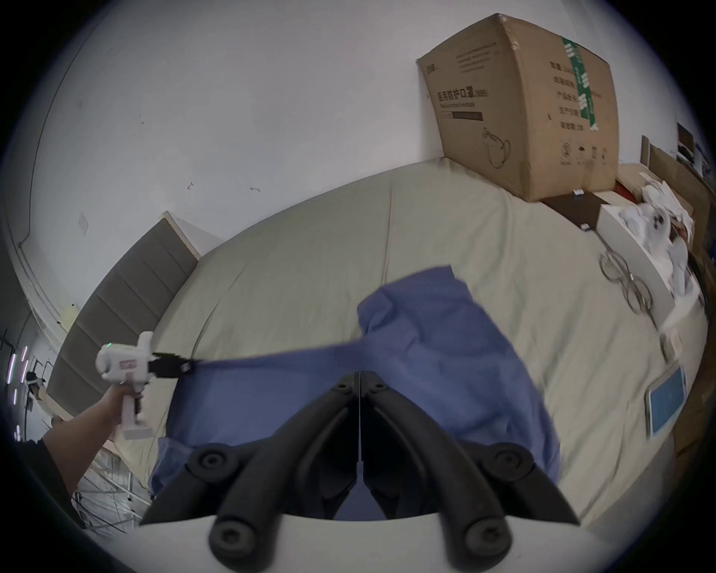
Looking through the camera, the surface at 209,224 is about 38.9 inches away.
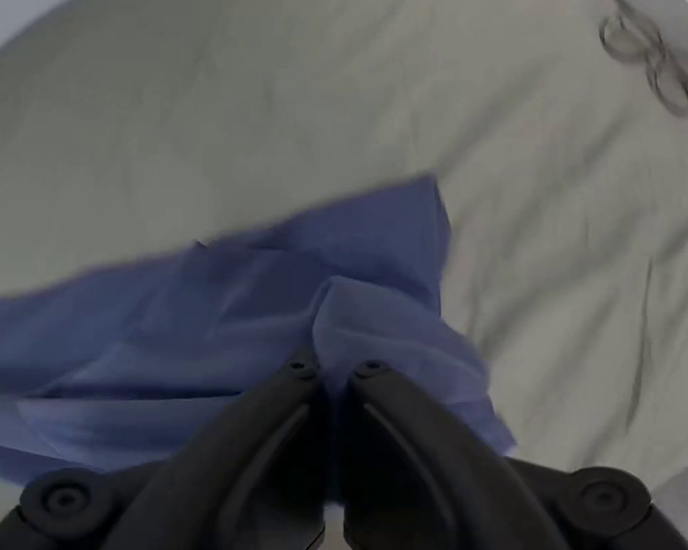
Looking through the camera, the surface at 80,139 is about 13.2 inches away.
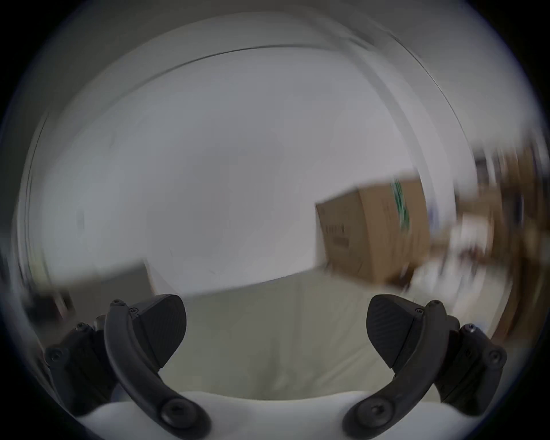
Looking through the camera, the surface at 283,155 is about 49.9 inches away.
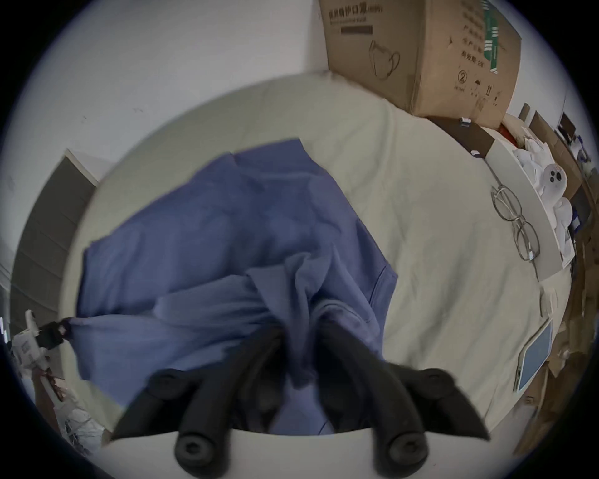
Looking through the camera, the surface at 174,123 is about 20.4 inches away.
